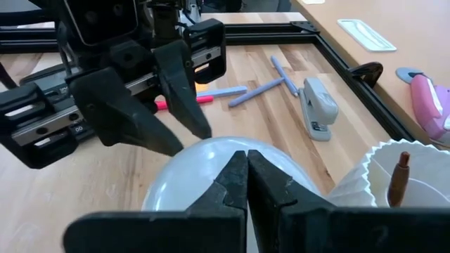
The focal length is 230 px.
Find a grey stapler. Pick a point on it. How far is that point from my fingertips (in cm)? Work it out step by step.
Where the fingertips would meet: pixel (247, 164), depth ~ 10.9 cm
Grey stapler: pixel (319, 106), depth ~ 31.3 cm
Forward = object depth - fingertip depth = 31.3 - 10.9 = 20.4 cm
Right of the fingertips ~ 11.9 cm
Down from the fingertips ~ -4.4 cm
Straight-line distance = sqrt(forward**2 + right**2 + down**2) = sqrt(20.4**2 + 11.9**2 + (-4.4)**2) = 24.0 cm
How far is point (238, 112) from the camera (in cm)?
32.9
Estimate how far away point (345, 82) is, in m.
0.393
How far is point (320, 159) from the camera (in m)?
0.291
